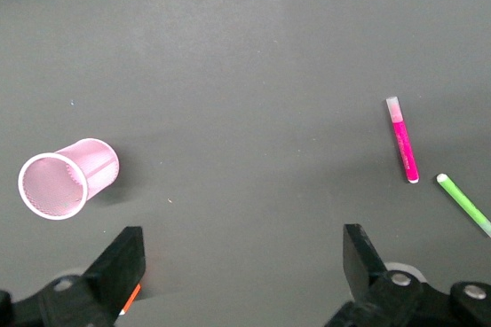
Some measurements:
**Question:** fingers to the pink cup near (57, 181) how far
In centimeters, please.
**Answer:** approx. 43.9 cm

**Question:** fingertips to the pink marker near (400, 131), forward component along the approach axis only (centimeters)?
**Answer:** approx. 33.4 cm

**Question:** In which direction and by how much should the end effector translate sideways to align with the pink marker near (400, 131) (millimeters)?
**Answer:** right 204 mm

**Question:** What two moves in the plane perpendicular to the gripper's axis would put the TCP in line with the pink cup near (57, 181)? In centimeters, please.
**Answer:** left 29.1 cm, down 5.7 cm

